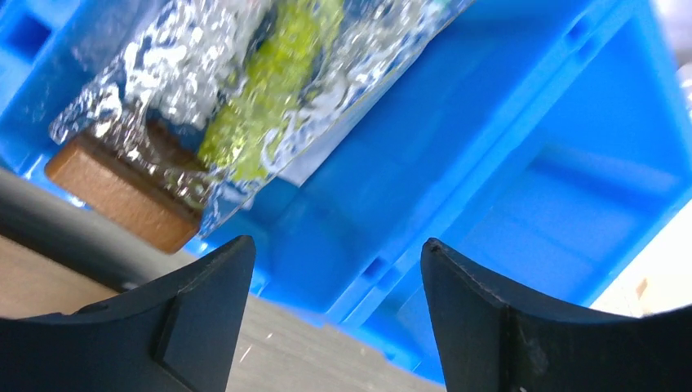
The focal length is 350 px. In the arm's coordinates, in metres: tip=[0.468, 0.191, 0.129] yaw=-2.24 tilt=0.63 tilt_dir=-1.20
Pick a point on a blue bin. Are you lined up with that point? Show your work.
Blue bin: at (539, 185)
Where the gripper would land, going straight down: (282, 177)
Error right in the image ≈ 0.210 m
Error up in the image ≈ -0.021 m
Image right, in the arm's axes = (cos(yaw), sin(yaw)) = (cos(-2.24), sin(-2.24)) = (-0.620, -0.784)
Image up, in the arm's axes = (-sin(yaw), cos(yaw)) = (0.784, -0.620)
Move = error right × image right + error up × image up = 0.210 × (-0.620, -0.784) + (-0.021) × (0.784, -0.620) = (-0.147, -0.152) m
New position = tip + move = (0.468, 0.191) + (-0.147, -0.152) = (0.321, 0.039) m
Length of the move = √((-0.147)² + (-0.152)²) = 0.211 m
Lined up (within 0.02 m)? 0.211 ≥ 0.02, so no
